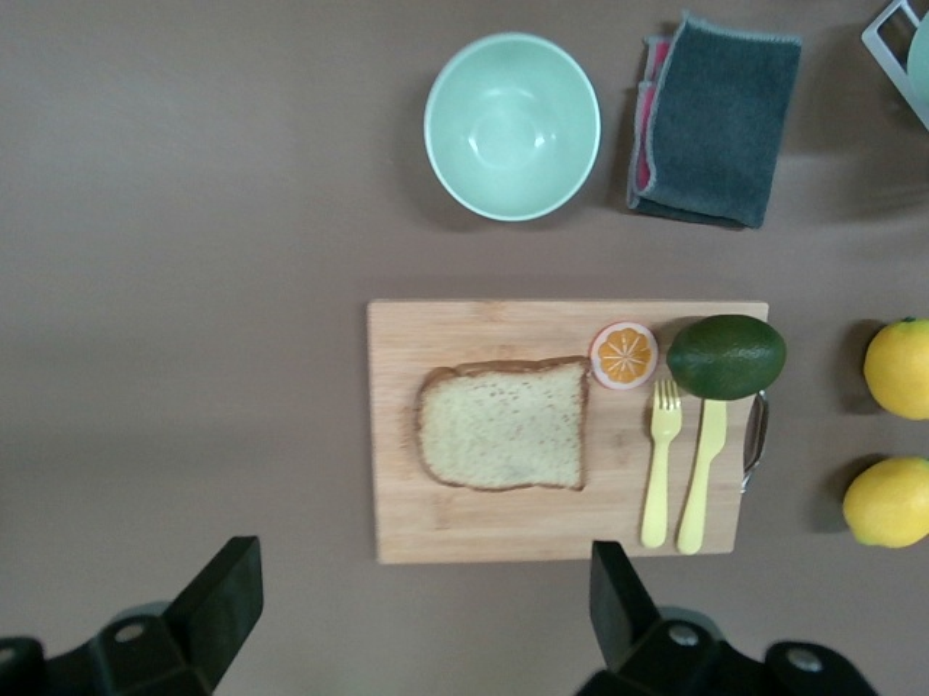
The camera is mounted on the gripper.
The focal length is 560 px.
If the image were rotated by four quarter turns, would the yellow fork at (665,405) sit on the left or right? Right.
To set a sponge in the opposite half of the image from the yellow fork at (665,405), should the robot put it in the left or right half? Left.
